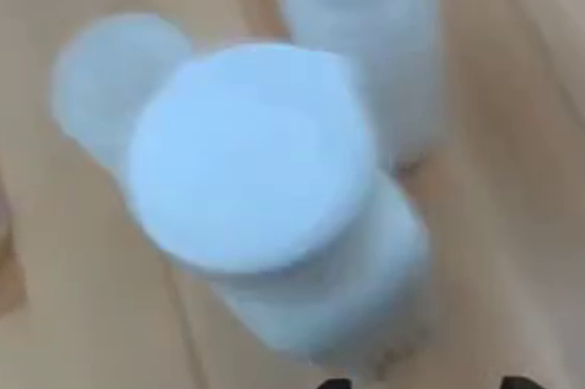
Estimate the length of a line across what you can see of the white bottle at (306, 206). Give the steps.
Real span ≈ 3.3 cm
Edges: (181, 265), (385, 170)
Span in the image = √((385 - 181)² + (265 - 170)²) = 225 px
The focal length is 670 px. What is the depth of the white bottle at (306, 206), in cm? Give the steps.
Distance = focal length · real span / span in the image = 670 · 3.3 / 225 = 9.8 cm
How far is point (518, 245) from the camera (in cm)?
17.4
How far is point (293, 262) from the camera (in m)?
0.09
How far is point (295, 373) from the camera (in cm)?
17.4
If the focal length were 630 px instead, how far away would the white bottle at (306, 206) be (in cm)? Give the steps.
Distance = focal length · real span / span in the image = 630 · 3.3 / 225 = 9.2 cm
